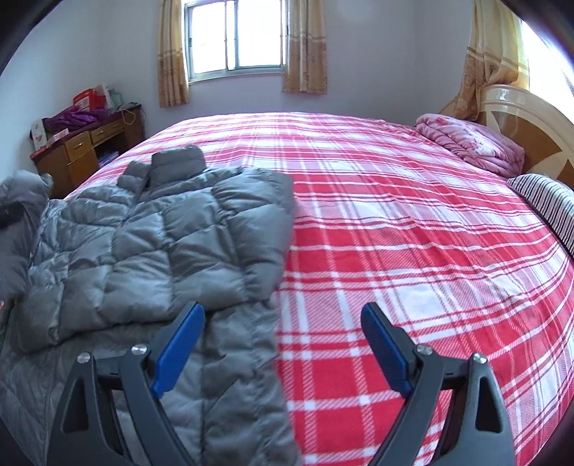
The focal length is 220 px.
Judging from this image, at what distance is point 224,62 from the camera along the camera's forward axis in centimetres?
152.9

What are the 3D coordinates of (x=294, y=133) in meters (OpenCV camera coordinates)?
(0.052, -0.382, 0.673)

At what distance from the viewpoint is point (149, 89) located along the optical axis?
151.7cm

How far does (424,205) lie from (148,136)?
2542 millimetres

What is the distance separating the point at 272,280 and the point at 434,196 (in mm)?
377

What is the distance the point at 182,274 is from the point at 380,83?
233.9 cm

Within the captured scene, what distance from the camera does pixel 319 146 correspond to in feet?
1.811

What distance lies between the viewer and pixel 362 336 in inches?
6.46

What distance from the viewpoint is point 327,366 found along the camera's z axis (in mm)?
147

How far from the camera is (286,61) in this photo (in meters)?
1.465

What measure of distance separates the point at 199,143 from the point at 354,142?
0.493 meters

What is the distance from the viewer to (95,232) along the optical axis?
0.242 metres

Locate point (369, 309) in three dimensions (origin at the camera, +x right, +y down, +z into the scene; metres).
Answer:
(0.046, 0.032, 0.101)

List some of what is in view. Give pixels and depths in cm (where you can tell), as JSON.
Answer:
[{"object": "pink folded quilt", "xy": [470, 143]}, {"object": "striped pillow", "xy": [549, 204]}, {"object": "red plaid bed", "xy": [395, 222], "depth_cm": 29.1}, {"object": "wooden desk", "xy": [79, 151]}, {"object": "wooden headboard", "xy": [531, 118]}, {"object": "grey puffer jacket", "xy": [151, 244], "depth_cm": 20.8}]

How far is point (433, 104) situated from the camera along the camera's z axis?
151.5 cm

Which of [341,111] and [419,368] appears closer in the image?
[419,368]

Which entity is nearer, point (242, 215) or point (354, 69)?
point (242, 215)

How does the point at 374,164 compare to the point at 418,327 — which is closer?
the point at 418,327
